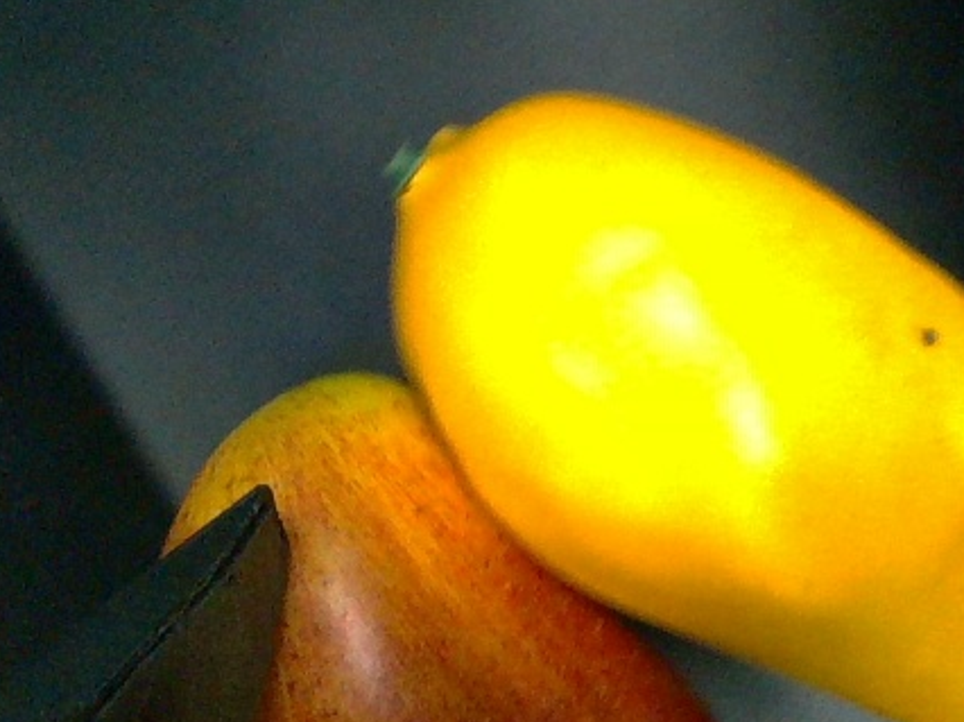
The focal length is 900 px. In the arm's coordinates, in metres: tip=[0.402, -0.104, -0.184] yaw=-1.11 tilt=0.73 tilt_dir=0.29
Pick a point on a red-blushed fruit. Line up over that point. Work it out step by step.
Red-blushed fruit: pixel (431, 664)
Going straight down, the gripper lands at: (637, 514)
Gap right in the image ≈ -0.021 m
Gap up in the image ≈ -0.016 m
Image right, in the arm's axes = (cos(yaw), sin(yaw)) = (cos(-1.11), sin(-1.11)) = (0.445, -0.896)
Image up, in the arm's axes = (-sin(yaw), cos(yaw)) = (0.896, 0.445)
Move = gap right × image right + gap up × image up = -0.021 × (0.445, -0.896) + (-0.016) × (0.896, 0.445) = (-0.024, 0.012) m
Goal = tip + move = (0.402, -0.104) + (-0.024, 0.012) = (0.378, -0.092) m
Distance to move = √((-0.024)² + 0.012²) = 0.027 m
Lined up to begin with (within 0.02 m)? 0.027 ≥ 0.02, so no
